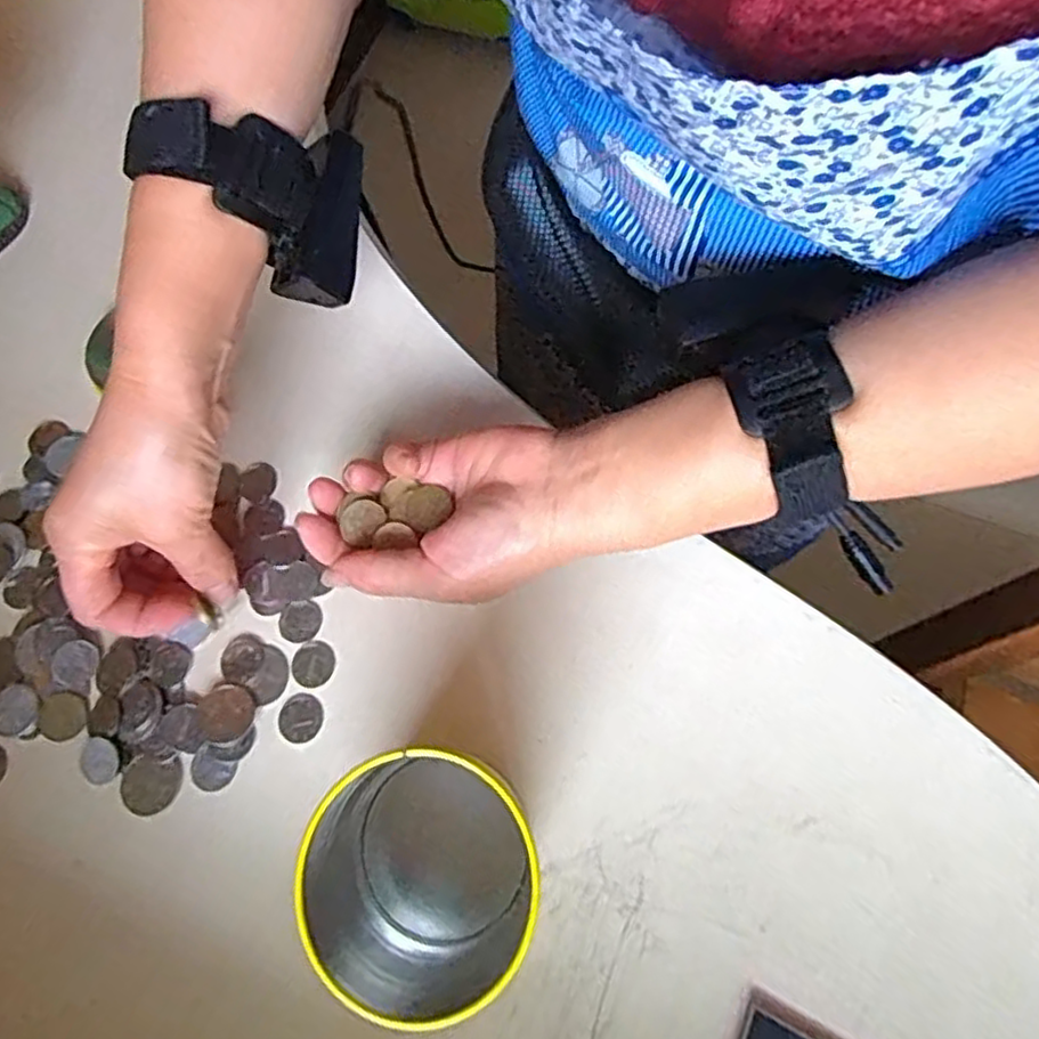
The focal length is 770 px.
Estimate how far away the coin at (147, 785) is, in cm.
31.7
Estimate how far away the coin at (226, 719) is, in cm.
32.7
